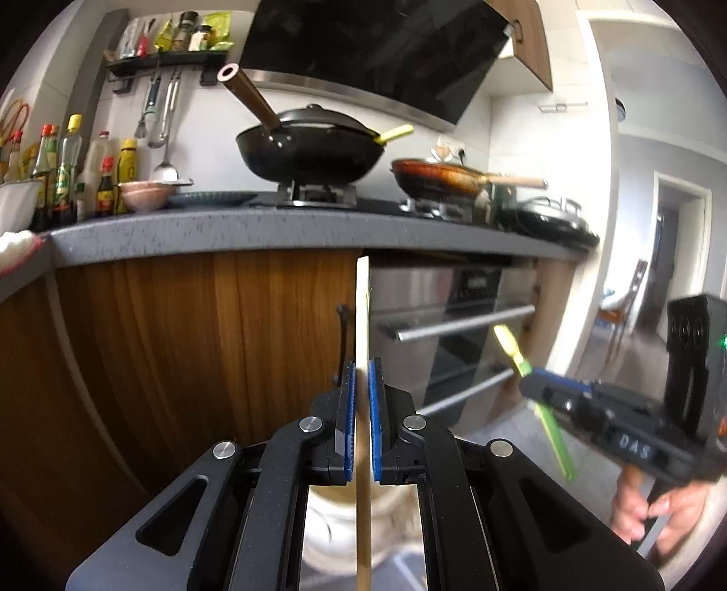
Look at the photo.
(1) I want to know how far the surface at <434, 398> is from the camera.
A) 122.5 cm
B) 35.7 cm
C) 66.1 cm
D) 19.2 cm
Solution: C
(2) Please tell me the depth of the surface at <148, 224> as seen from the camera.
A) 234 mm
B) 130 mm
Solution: A
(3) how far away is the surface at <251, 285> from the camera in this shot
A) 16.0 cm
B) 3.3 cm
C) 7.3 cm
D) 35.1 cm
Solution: D
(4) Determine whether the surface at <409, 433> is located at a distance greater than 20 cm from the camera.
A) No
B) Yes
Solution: A
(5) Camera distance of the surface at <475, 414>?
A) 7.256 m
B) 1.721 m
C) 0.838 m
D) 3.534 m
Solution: C
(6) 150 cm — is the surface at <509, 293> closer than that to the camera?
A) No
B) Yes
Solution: B
